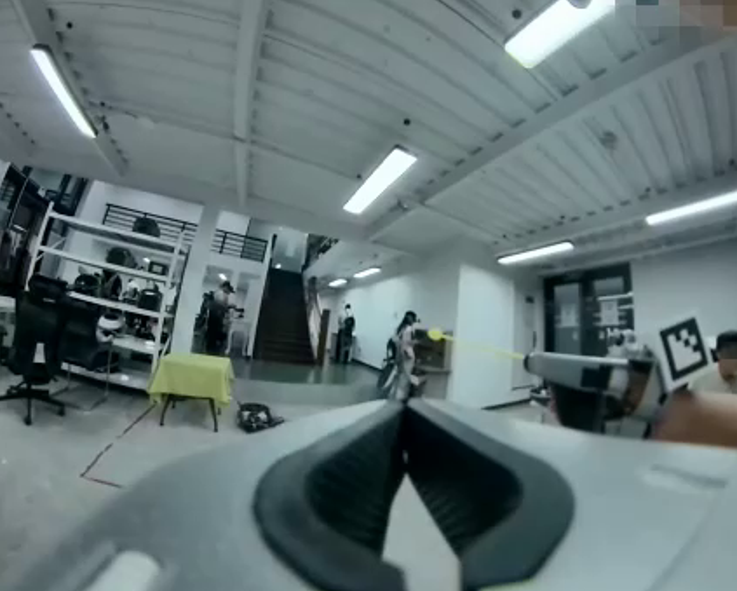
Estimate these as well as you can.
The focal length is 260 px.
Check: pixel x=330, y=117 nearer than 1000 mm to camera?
No
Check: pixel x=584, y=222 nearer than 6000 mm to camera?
Yes
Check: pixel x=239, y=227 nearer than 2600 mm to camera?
No
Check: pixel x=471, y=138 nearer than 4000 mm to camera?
Yes
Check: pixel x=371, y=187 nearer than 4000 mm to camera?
Yes
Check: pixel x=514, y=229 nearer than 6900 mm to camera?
Yes
